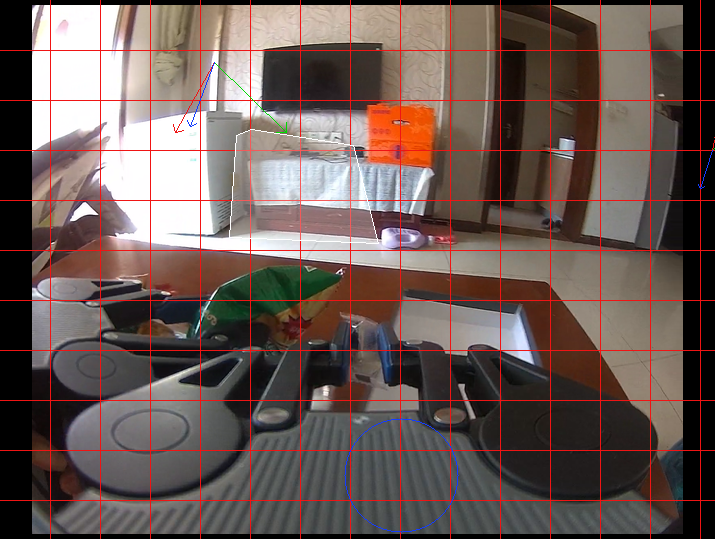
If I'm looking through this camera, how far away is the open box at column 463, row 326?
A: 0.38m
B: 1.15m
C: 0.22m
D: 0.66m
A
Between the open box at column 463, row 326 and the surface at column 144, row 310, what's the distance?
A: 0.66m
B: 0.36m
B
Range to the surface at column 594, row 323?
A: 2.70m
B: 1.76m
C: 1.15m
C
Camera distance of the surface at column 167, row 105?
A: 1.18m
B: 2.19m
B
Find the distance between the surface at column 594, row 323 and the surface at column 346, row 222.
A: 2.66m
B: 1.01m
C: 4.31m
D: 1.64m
D
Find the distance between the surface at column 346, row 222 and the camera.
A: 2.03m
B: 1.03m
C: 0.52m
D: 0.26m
A
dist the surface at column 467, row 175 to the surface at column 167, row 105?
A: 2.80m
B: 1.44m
A
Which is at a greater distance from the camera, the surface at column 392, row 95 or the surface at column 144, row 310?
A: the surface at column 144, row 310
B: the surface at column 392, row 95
B
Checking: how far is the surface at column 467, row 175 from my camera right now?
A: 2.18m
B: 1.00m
A
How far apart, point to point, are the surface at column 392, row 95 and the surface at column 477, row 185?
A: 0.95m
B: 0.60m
A
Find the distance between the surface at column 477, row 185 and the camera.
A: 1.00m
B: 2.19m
B
